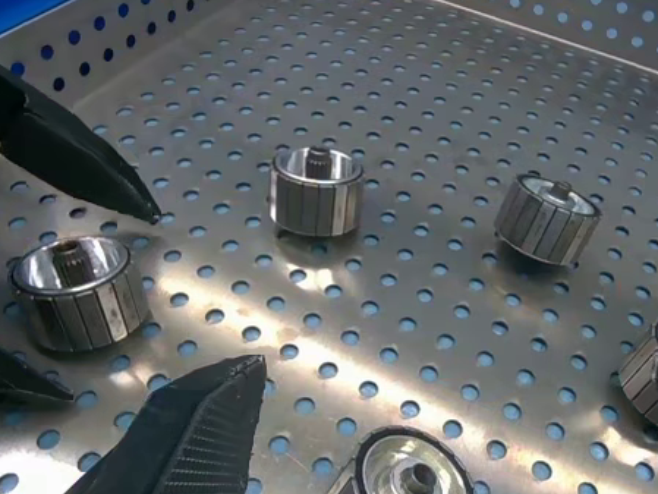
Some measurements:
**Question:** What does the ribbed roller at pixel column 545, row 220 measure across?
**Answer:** Approx. 4 cm

